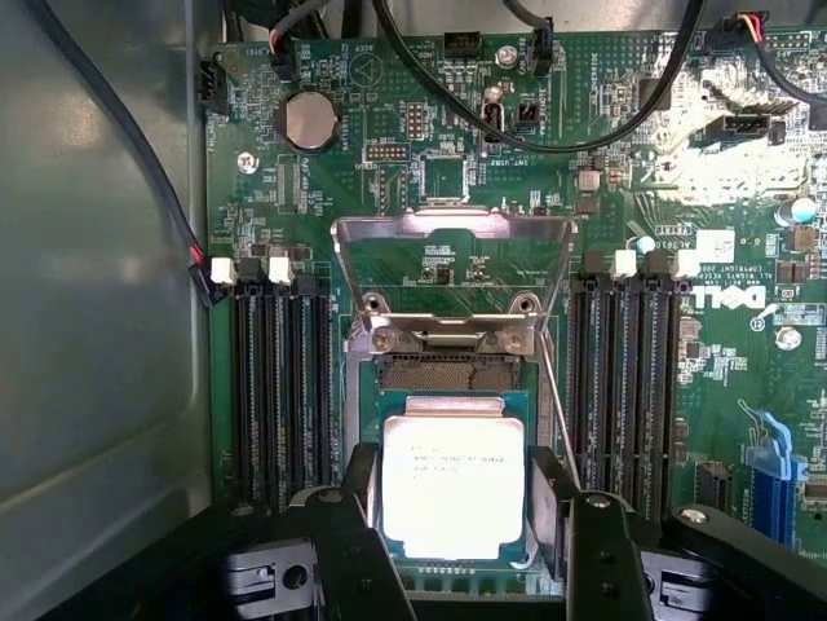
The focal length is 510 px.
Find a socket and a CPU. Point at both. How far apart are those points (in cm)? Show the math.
Socket: at (446, 373), depth ≈ 18.2 cm
CPU: at (452, 485), depth ≈ 14.0 cm
Offset in the image plane ≈ 2.7 cm
Depth offset = 18.2 - 14.0 = 4.2 cm
Straight-line distance = sqrt(offset in the image plane^2 + depth offset^2) = sqrt(2.7^2 + 4.2^2) = 5.0 cm
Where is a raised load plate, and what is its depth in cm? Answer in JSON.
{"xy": [452, 278], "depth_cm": 18.6}
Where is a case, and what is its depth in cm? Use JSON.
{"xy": [104, 324], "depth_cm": 13.8}
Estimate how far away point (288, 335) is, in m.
0.188
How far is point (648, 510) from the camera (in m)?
0.183
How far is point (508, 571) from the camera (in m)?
0.191
